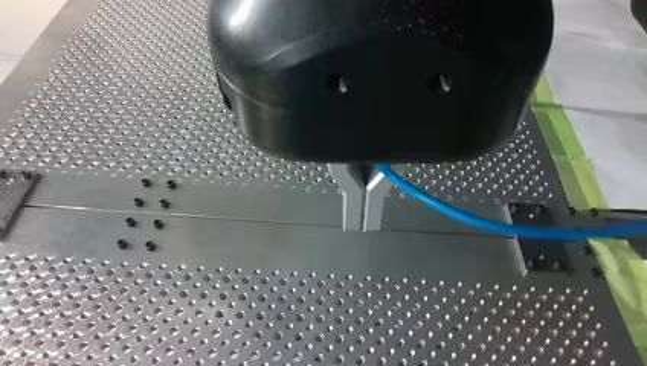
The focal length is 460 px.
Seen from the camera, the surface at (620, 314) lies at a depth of 495 mm.
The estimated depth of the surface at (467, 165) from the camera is 627 mm.
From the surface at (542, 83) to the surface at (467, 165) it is 255 mm.
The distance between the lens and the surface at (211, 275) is 492 mm.
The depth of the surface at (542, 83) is 761 mm.
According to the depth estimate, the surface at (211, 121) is 650 mm from the camera.
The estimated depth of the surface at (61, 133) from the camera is 613 mm.
